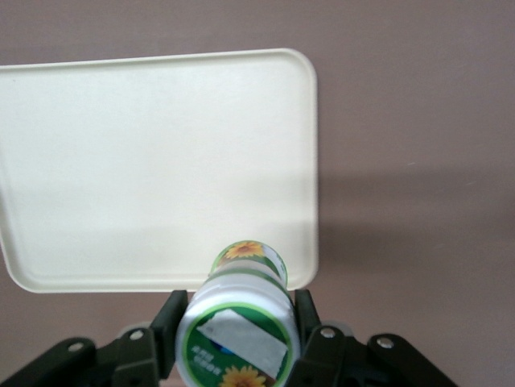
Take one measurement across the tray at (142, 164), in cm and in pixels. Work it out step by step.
True span ≈ 27.5 cm
Opposite edges: (156, 57), (160, 290)
Span in pixels = sqrt((160 - 156)^2 + (290 - 57)^2) = 233 px
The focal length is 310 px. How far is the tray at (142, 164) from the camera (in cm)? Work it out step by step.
Depth = focal length * true span / span in pixels = 310 * 27.5 / 233 = 36.6 cm
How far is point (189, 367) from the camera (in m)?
0.128
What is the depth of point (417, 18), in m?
0.306
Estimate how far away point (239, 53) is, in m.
0.319
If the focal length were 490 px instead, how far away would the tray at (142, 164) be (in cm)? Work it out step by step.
Depth = focal length * true span / span in pixels = 490 * 27.5 / 233 = 57.8 cm
